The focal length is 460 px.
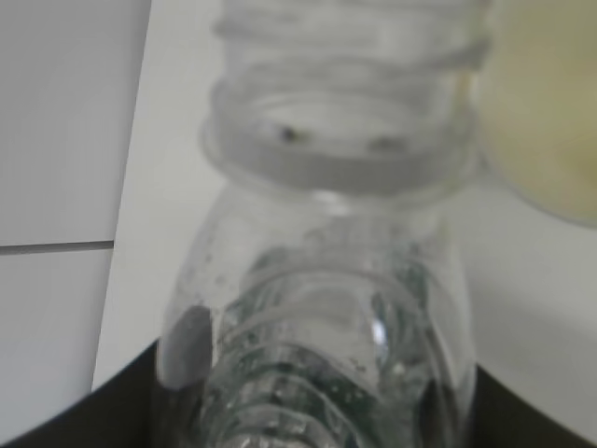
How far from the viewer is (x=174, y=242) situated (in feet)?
1.20

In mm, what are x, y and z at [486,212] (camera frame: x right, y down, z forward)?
(86, 2, 211)

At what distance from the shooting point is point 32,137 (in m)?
0.35

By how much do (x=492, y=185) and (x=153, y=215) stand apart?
10.77 inches

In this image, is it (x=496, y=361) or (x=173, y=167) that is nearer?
(x=496, y=361)

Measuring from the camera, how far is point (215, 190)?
1.103 ft

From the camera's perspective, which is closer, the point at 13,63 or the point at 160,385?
the point at 160,385

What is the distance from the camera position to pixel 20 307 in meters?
0.38

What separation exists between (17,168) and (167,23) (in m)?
0.16

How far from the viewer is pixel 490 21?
211 mm

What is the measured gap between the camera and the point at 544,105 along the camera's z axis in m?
0.20

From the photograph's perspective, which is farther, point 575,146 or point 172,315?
point 172,315

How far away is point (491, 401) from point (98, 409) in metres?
0.07

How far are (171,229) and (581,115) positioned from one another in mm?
288

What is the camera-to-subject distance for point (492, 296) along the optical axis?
208mm

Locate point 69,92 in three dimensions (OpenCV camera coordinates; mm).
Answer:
(-180, -91, 365)

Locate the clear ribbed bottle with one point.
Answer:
[326, 309]

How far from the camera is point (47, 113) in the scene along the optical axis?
0.35 m
